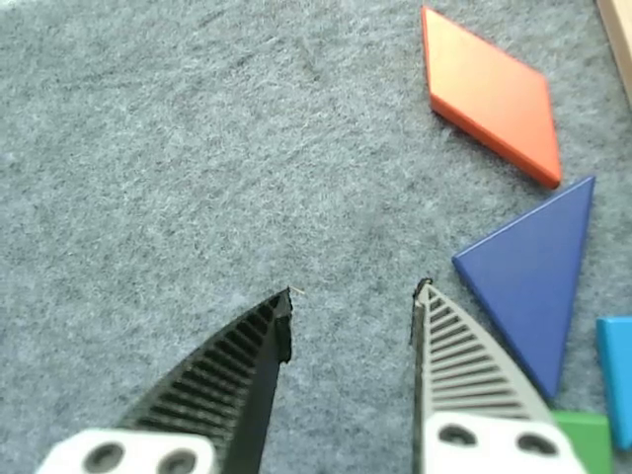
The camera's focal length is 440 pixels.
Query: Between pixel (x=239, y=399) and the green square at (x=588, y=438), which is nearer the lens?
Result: Pixel (x=239, y=399)
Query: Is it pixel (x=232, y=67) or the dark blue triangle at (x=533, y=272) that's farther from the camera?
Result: Pixel (x=232, y=67)
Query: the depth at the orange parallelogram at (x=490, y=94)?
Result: 14.0 cm
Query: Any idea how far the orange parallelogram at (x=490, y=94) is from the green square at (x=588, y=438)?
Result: 10.2 cm
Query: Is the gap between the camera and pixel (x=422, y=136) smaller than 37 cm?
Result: Yes
